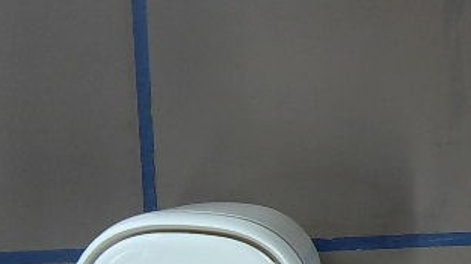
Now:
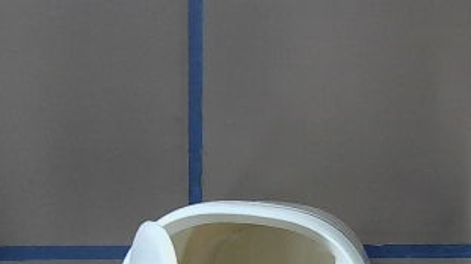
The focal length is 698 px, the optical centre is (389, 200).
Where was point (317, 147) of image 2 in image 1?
[265, 146]
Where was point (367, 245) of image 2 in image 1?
[318, 239]
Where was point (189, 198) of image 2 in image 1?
[144, 200]
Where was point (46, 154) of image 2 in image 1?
[1, 164]
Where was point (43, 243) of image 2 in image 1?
[4, 250]
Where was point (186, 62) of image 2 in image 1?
[133, 69]
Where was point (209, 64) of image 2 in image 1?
[155, 69]
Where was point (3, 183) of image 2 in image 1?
out of view
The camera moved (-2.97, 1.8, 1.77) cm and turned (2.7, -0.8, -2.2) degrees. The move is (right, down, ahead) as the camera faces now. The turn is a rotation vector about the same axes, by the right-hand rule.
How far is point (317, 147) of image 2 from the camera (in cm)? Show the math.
In image 1: (265, 146)
Lens distortion: small
Corrected for the turn = (265, 146) rotated by (-2.7, 0.8, 2.2) degrees = (277, 175)
Shift in x = 277 − 317 = -40 px
Pixels from centre = 277 − 389 = -112 px
Depth = (focal length × move right − pixels from centre × move ahead) ÷ shift = (698 × (-2.97) − (-112) × 1.77) ÷ (-40) = (-2073.06 − (-198.24)) ÷ (-40) = -1874.82 ÷ (-40) = 46.9 cm
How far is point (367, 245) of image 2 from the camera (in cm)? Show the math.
In image 1: (318, 239)
Lens distortion: small
Corrected for the turn = (318, 239) rotated by (-2.7, 0.8, 2.2) degrees = (326, 269)
Shift in x = 326 − 367 = -41 px
Pixels from centre = 326 − 389 = -63 px
Depth = (focal length × move right − pixels from centre × move ahead) ÷ shift = (698 × (-2.97) − (-63) × 1.77) ÷ (-41) = (-2073.06 − (-111.51)) ÷ (-41) = -1961.55 ÷ (-41) = 47.8 cm
